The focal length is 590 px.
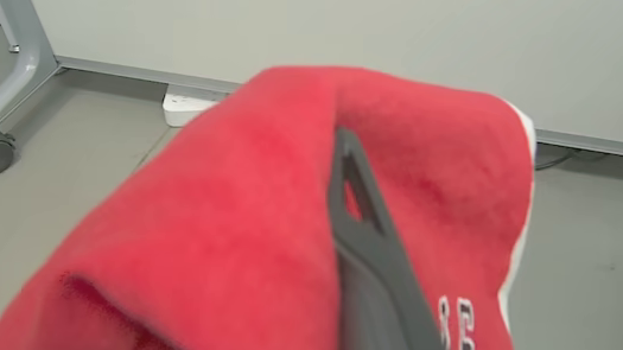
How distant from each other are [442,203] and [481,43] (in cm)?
54.1

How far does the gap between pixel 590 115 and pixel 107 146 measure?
0.639 m

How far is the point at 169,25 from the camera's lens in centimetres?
74.8

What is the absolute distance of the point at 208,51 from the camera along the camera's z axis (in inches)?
29.98

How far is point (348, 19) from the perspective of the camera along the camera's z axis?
0.658 metres

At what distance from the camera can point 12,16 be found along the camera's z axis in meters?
0.800

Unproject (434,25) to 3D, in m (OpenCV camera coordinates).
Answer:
(0.137, -0.166, 0.628)

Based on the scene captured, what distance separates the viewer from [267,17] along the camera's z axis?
691mm

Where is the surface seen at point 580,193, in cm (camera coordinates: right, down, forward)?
(33.8, 2.4, 72.4)

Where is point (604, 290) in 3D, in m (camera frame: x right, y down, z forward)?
(0.317, 0.124, 0.633)

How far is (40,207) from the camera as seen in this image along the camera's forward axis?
760 mm

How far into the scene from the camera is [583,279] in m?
0.642

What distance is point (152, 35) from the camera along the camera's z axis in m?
0.770

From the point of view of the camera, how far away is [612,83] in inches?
24.23

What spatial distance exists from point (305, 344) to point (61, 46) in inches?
34.86
